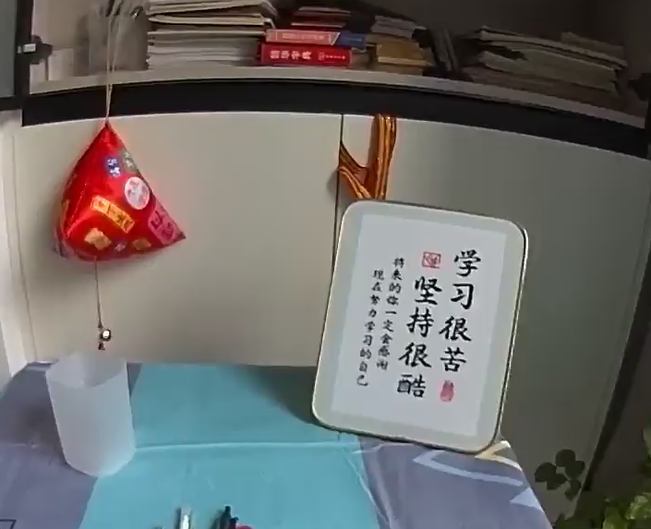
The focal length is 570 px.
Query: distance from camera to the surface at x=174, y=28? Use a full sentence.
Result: In this image, the depth of the surface at x=174, y=28 is roughly 829 millimetres.
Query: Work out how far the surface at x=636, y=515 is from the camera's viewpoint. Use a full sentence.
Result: From the viewpoint of this photo, the surface at x=636, y=515 is 526 millimetres away.
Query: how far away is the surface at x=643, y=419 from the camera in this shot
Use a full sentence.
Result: Measured from the camera, the surface at x=643, y=419 is 926 millimetres away.
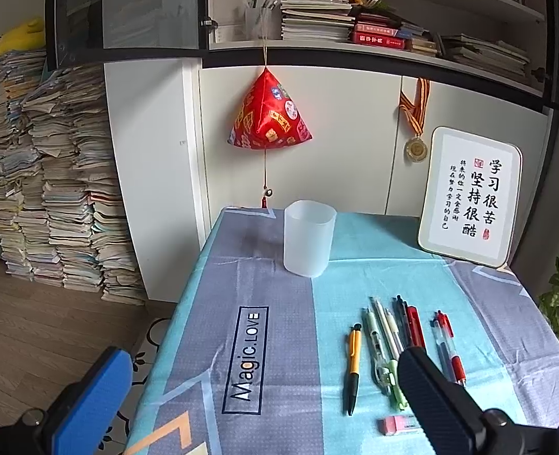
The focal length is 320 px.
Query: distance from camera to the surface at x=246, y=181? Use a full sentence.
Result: In this image, the depth of the surface at x=246, y=181 is roughly 884 millimetres.
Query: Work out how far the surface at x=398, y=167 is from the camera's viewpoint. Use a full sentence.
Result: From the viewpoint of this photo, the surface at x=398, y=167 is 827 millimetres away.
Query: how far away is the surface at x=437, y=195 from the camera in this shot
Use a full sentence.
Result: Measured from the camera, the surface at x=437, y=195 is 536 millimetres away.
